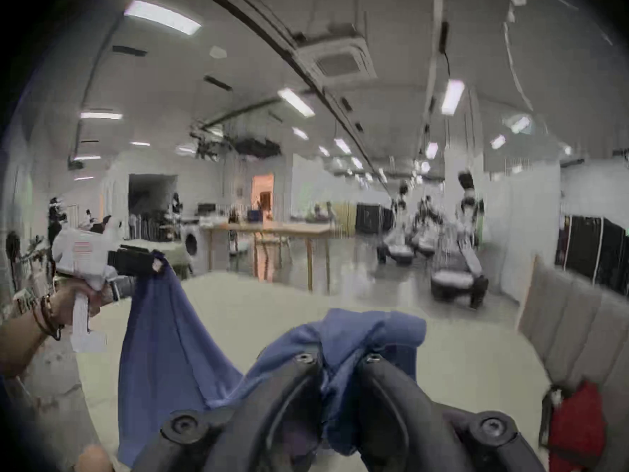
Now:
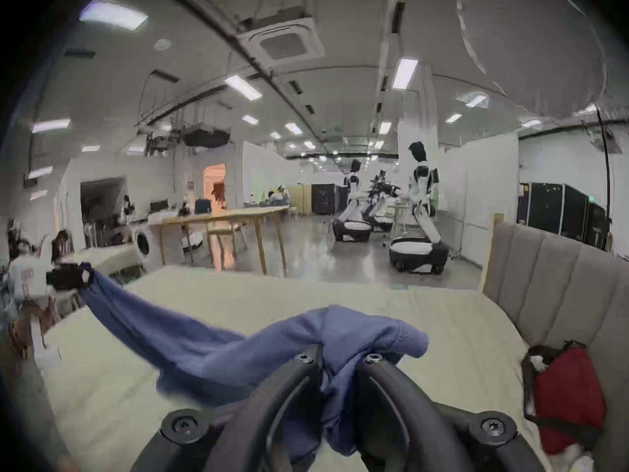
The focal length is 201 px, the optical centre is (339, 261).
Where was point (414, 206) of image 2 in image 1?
[459, 235]
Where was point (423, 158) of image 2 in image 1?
[470, 188]
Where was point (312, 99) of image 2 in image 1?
[361, 117]
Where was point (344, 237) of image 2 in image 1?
[387, 260]
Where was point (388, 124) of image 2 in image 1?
[435, 147]
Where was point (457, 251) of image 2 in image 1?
[497, 285]
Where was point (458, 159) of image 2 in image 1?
[503, 189]
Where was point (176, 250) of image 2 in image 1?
[223, 254]
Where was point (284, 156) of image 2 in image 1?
[331, 172]
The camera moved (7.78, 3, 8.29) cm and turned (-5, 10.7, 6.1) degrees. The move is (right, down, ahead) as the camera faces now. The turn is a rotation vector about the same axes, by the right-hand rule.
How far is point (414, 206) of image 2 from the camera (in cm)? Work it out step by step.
In image 1: (459, 235)
Lens distortion: too large to triangulate
Depth ≈ 215.5 cm
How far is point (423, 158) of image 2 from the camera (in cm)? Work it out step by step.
In image 1: (470, 188)
Lens distortion: too large to triangulate
Depth ≈ 198.6 cm
